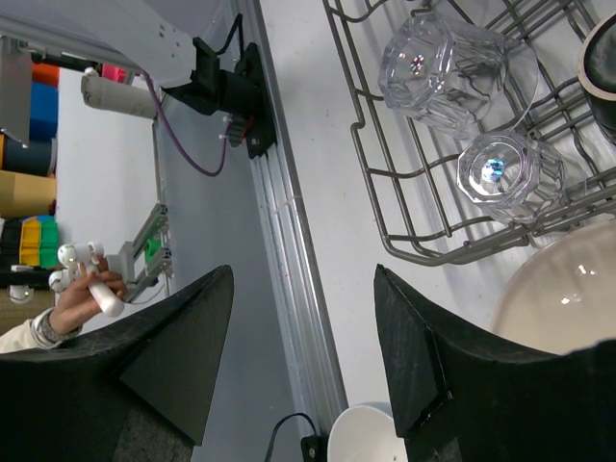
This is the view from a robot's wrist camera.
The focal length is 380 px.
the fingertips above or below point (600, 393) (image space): Above.
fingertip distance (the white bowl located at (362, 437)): 10.9 inches.
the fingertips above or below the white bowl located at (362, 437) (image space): Above.
